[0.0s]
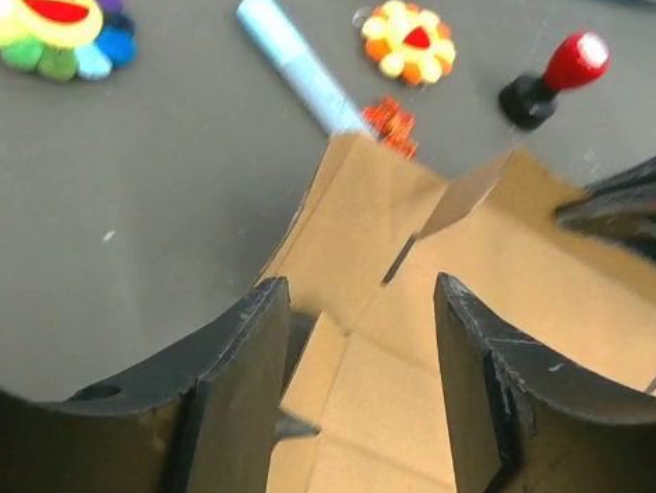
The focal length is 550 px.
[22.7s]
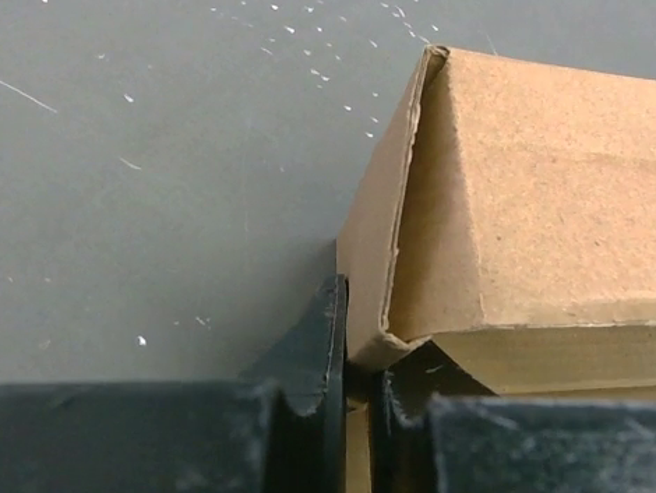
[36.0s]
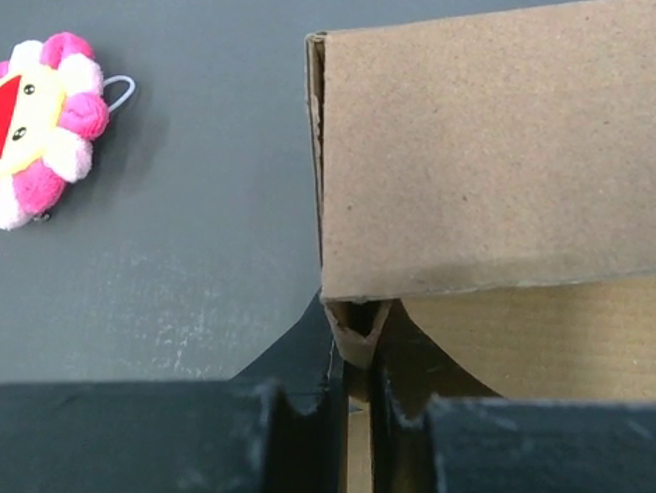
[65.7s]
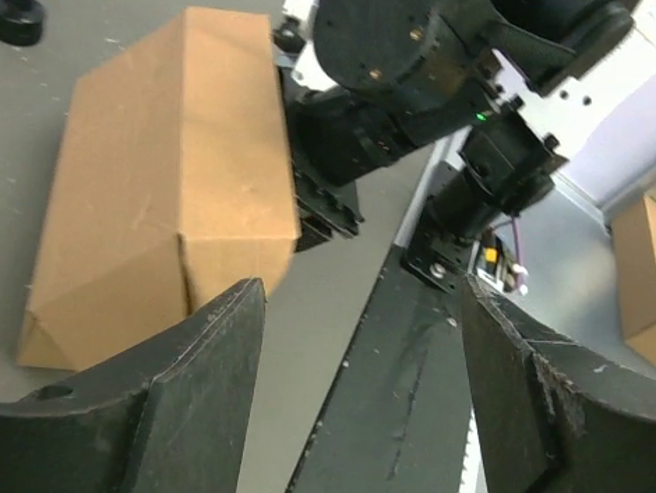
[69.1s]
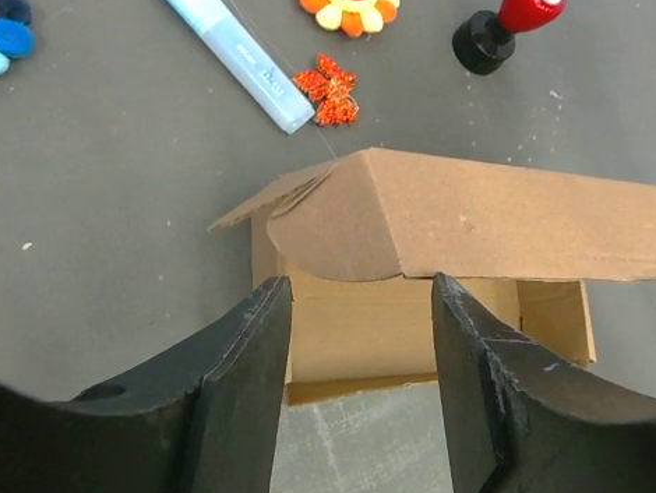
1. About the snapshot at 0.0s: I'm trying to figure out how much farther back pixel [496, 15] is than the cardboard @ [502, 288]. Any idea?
Approx. 178 mm
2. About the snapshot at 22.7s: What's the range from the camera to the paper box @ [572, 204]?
Approx. 79 mm
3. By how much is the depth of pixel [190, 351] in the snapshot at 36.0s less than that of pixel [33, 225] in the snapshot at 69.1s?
83 mm
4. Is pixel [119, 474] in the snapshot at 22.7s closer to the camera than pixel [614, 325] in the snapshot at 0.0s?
Yes
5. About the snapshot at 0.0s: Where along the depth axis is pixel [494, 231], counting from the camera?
Approx. 263 mm
